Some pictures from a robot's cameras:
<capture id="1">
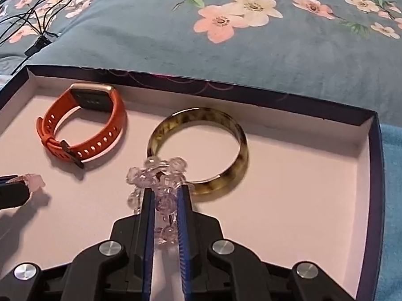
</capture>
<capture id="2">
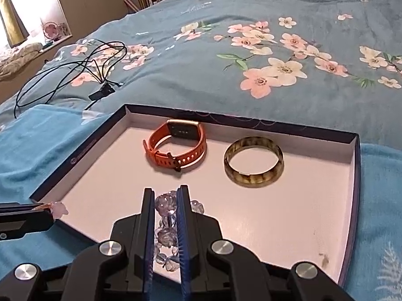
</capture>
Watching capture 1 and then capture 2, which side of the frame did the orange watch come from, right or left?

left

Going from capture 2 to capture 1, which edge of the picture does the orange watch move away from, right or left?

right

